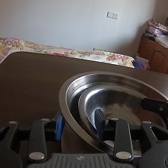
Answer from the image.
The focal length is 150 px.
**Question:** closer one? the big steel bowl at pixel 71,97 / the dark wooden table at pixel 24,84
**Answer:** It's the big steel bowl.

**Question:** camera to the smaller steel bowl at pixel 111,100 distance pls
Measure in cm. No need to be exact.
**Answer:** 23cm from the camera.

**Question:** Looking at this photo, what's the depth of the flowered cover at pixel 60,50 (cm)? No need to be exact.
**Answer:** Depth: 137cm.

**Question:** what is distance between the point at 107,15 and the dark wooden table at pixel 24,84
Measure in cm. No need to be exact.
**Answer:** Around 204cm, point to point.

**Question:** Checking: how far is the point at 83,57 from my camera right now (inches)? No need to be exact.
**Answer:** The depth is 53in.

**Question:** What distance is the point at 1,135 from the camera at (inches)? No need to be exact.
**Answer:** The camera is 3in from the point at 1,135.

